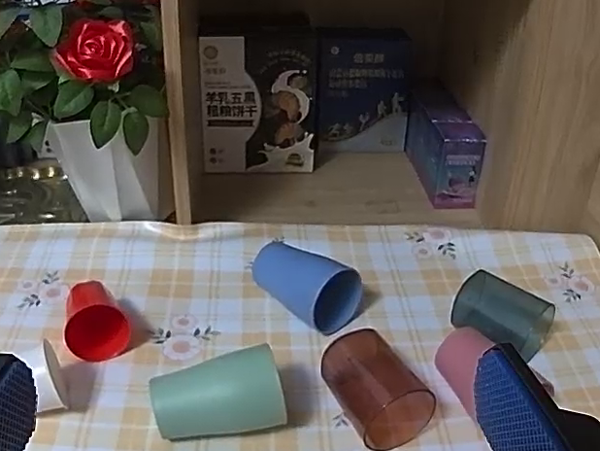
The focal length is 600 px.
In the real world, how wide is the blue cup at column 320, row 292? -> 6.5 cm.
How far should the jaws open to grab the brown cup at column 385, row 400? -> 6.5 cm.
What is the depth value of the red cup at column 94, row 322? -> 57.4 cm.
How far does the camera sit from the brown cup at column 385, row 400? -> 44.4 cm.
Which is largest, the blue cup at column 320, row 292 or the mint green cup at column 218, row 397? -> The blue cup.
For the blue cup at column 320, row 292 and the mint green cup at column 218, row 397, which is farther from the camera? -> The blue cup.
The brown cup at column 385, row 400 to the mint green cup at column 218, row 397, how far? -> 13.2 cm.
